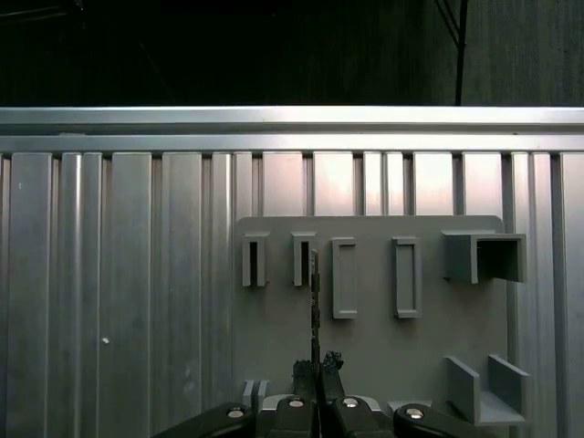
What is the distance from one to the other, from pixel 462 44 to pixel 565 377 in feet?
3.262

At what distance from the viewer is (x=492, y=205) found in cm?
28.4

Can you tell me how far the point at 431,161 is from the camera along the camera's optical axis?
11.24 inches

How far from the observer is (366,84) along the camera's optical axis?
1111 mm

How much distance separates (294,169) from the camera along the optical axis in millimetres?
284

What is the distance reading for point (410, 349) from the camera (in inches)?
10.79

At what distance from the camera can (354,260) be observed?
26.7cm

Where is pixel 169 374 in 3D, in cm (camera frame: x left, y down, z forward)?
(9.4, 11.7, 27.8)

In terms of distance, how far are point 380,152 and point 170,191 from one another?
16.8 centimetres

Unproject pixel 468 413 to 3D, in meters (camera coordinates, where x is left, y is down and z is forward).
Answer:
(-0.122, 0.130, 0.245)

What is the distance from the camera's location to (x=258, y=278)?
10.02 inches

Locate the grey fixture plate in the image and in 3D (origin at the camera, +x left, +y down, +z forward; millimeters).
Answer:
(374, 357), at (-64, 101, 274)

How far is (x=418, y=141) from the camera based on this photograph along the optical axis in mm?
286

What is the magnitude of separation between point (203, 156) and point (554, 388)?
330 mm

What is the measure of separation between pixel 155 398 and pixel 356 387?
0.508 feet
